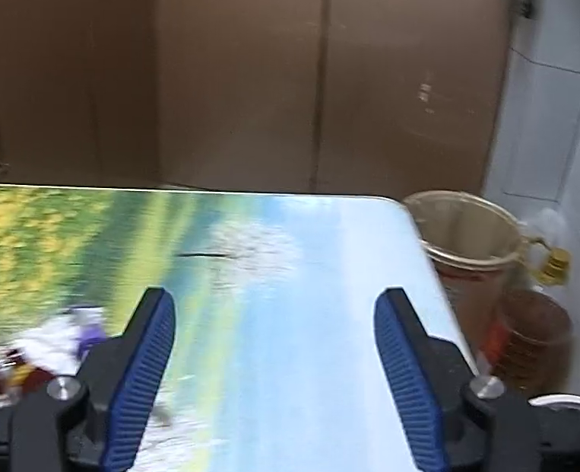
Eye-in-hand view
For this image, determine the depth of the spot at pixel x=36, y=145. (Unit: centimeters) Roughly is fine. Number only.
77
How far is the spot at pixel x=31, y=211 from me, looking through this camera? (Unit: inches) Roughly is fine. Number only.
20
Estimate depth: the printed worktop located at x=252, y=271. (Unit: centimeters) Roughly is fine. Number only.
45
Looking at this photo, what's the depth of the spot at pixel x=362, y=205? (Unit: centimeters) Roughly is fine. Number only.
56
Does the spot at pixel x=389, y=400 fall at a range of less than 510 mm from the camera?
yes
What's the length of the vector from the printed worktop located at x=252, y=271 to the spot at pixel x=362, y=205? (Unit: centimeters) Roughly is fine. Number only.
18
